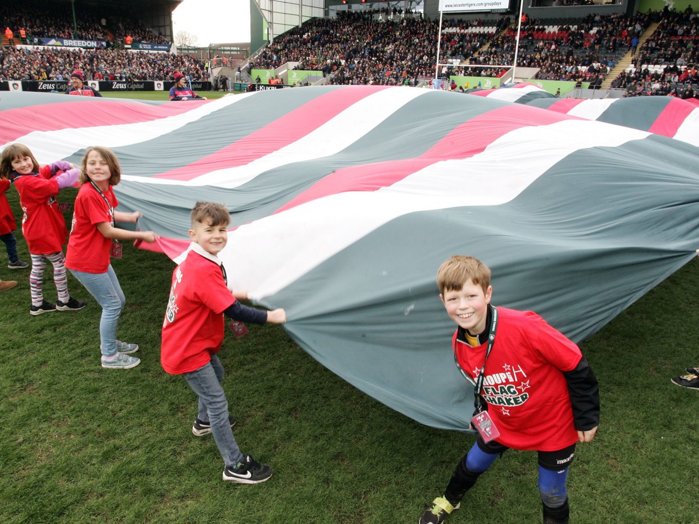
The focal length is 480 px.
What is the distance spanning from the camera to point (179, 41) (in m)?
58.6

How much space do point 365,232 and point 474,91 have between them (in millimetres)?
6740

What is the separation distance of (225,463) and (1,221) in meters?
3.13

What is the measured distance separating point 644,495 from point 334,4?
3652cm

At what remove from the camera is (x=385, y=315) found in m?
1.83

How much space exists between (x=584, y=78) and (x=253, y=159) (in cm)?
1950

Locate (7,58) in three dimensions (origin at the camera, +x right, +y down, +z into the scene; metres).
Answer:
(-15.87, -9.44, 21.94)

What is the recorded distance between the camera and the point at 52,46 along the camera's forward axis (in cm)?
2672

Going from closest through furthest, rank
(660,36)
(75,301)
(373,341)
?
1. (373,341)
2. (75,301)
3. (660,36)

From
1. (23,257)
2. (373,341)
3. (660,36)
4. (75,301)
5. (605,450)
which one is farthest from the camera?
(660,36)

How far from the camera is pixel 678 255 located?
6.84 feet

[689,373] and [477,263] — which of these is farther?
[689,373]

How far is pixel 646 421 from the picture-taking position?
97.1 inches

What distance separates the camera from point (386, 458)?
220cm

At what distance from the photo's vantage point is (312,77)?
25463 millimetres

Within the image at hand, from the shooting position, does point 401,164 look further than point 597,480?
Yes

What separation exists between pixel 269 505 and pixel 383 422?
746 mm

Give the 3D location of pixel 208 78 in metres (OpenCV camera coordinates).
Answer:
(-7.81, -10.17, 26.43)

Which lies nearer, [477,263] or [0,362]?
[477,263]

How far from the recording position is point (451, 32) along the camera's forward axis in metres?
26.5

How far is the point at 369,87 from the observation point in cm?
436

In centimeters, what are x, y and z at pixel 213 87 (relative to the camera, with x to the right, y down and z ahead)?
(-737, -943, 2583)

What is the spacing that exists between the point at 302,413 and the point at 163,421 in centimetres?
69
